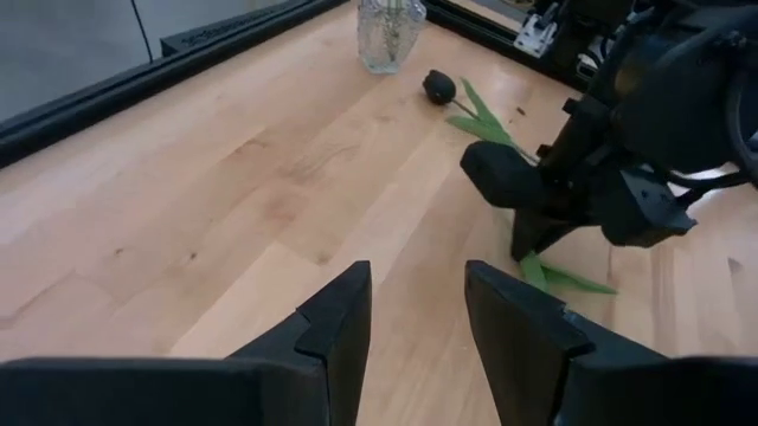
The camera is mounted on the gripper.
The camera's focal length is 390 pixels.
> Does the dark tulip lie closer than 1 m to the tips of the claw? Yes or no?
yes
